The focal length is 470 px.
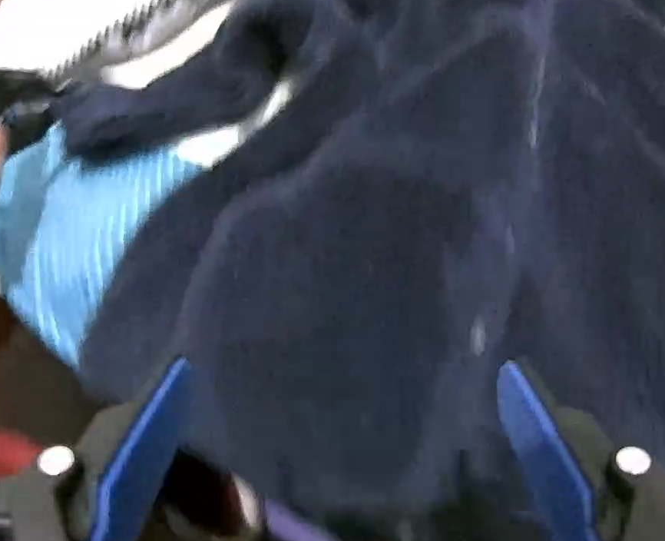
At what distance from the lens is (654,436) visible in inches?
7.39

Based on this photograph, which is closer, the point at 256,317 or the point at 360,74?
the point at 256,317

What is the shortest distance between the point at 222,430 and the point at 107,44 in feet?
1.78

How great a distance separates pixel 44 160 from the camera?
19.08 inches

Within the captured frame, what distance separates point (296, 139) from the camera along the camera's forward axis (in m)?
0.33

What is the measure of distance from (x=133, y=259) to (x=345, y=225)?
15.8 cm

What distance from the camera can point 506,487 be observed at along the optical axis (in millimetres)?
199

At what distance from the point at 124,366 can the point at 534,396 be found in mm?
262

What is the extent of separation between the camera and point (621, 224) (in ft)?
0.78

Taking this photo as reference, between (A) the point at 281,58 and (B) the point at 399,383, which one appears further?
(A) the point at 281,58

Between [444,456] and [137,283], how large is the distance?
0.23 m

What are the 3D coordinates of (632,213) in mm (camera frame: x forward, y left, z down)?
(237, -176, -32)

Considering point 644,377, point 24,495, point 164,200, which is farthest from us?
point 164,200

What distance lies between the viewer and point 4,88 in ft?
1.27

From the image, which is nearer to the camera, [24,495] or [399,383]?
[24,495]

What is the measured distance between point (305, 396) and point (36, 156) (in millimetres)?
484

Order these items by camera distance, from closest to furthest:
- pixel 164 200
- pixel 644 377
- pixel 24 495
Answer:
pixel 24 495
pixel 644 377
pixel 164 200

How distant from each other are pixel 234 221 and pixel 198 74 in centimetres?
23.3

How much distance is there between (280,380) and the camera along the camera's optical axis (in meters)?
0.23

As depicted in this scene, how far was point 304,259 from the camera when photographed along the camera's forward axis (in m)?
0.26

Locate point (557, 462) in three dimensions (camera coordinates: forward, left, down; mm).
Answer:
(81, -44, 38)

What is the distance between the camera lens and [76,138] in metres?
0.43

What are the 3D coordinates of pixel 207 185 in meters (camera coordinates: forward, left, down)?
(0.328, 0.089, -0.060)
